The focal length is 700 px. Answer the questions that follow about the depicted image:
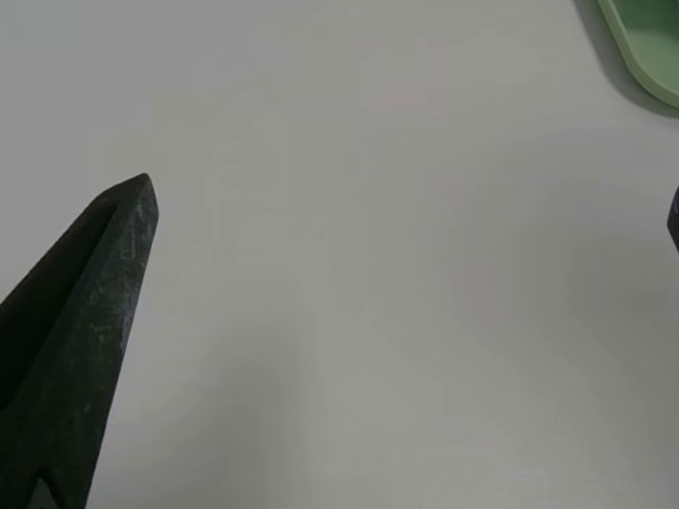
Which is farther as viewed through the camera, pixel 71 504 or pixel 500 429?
pixel 500 429

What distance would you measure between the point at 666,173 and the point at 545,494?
0.15m

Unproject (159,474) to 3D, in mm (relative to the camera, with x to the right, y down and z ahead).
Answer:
(-62, 75, 243)

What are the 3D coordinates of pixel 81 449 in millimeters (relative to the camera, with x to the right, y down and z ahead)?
(-33, 25, 90)

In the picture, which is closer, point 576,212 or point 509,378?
point 509,378

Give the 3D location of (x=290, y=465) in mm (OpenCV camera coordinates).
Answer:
(-17, 73, 245)

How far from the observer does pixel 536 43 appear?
33.5cm

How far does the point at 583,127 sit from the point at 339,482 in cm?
19.1

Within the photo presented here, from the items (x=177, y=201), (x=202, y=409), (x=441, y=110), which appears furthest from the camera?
(x=441, y=110)

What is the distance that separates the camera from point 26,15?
1.086 ft

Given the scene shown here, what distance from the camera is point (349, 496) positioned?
24.2cm

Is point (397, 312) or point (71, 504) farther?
point (397, 312)

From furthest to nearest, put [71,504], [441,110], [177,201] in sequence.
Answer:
[441,110], [177,201], [71,504]

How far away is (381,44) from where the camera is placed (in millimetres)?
331

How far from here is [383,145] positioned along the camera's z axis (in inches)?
12.02

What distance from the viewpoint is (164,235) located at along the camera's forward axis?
0.28m

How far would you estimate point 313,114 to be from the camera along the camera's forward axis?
31.2cm

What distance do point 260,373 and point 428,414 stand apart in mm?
63

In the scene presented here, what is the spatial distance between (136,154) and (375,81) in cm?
11.3

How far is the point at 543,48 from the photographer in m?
0.33

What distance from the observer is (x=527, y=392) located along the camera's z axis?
0.26 m

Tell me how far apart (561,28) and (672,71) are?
0.06 metres

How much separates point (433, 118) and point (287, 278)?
10.2 centimetres
